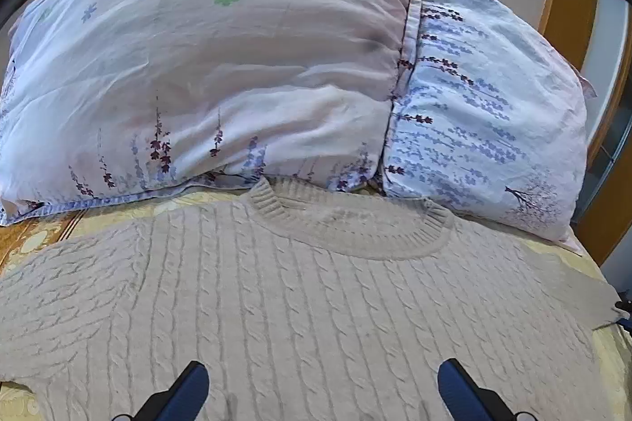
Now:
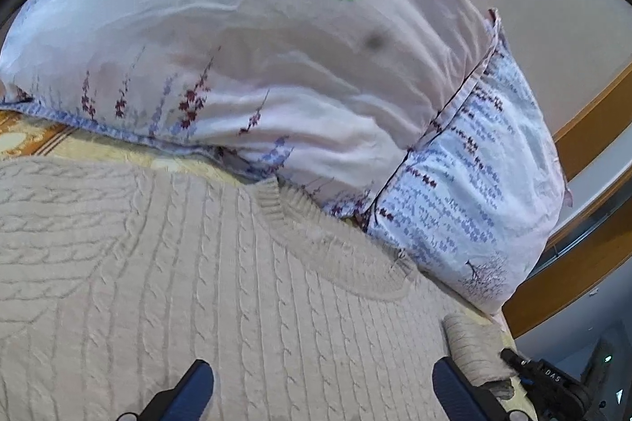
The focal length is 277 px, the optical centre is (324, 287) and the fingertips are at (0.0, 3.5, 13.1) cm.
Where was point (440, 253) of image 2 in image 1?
[470, 189]
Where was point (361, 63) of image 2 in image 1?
[286, 43]
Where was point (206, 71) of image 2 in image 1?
[158, 119]
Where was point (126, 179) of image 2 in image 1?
[128, 232]
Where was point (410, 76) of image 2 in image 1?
[342, 30]
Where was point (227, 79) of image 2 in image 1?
[179, 117]
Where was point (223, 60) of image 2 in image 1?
[166, 104]
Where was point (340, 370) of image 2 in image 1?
[366, 342]
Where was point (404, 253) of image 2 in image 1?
[431, 201]
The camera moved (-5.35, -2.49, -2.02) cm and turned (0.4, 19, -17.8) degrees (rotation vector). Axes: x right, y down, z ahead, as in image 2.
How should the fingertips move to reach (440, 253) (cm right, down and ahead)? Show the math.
In image 1: (470, 189)
Lens distortion: too large to triangulate
Depth ≈ 33.8 cm
Right of the camera ≈ 15.2 cm
Down from the camera ≈ -4.4 cm
Offset = (right, down, depth) - fingertips = (15.2, -4.4, 33.8) - (0.0, 3.5, 13.1) = (15.2, -7.9, 20.7) cm
Would closing now pinch that exact spot? no
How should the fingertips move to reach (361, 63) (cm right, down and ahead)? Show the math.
In image 1: (286, 43)
Lens distortion: significant, but it mostly cancels in the depth
With the camera's turn undone = (286, 43) rotated by (-0.4, -19, 17.8) degrees = (271, 18)
Disparity in x = 271 - 361 = -90 px
Pixels from centre = 271 - 324 = -53 px
Depth = (focal length * move right - pixels from centre * move ahead) / disparity = (277 * (-5.35) - (-53) * (-2.02)) / (-90) = (-1481.95 - 107.06) / (-90) = -1589.01 / (-90) = 17.7 cm
Right of the camera ≈ 3.1 cm
Down from the camera ≈ -19.1 cm
Offset = (right, down, depth) - fingertips = (3.1, -19.1, 17.7) - (0.0, 3.5, 13.1) = (3.1, -22.6, 4.6) cm
Would closing now pinch that exact spot? no
